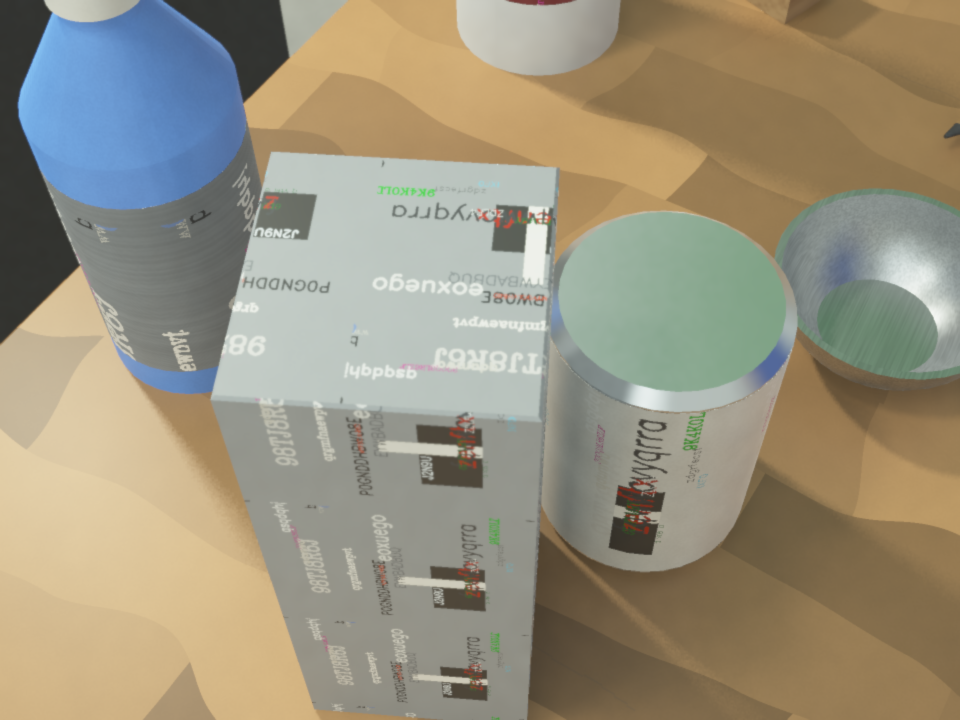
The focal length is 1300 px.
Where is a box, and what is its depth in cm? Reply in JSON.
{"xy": [397, 423], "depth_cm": 27.0}
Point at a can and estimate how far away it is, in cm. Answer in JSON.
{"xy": [660, 385], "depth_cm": 35.9}
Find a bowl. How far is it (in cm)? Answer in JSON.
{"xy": [877, 286], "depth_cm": 51.2}
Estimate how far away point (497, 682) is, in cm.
38.7
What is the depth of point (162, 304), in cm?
44.6
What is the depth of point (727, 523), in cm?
43.8
